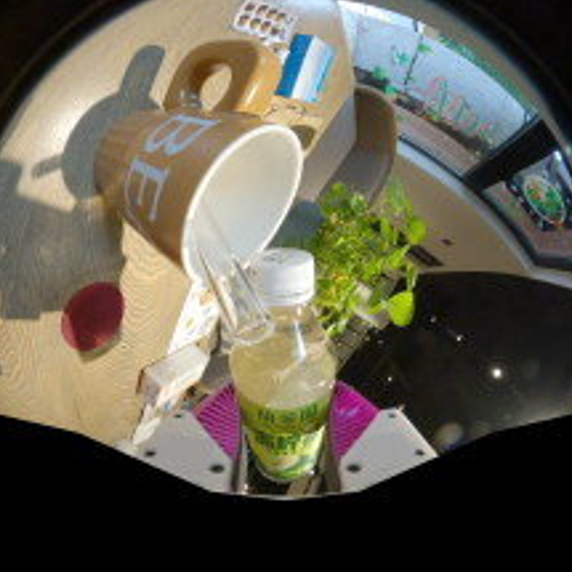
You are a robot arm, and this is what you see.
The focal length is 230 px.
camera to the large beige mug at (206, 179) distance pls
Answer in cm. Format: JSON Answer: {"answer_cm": 6.8}
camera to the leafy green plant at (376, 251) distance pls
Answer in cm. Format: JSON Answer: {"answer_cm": 31.7}
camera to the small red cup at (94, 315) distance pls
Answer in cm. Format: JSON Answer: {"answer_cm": 17.7}
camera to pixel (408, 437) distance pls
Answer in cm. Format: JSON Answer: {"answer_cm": 6.9}
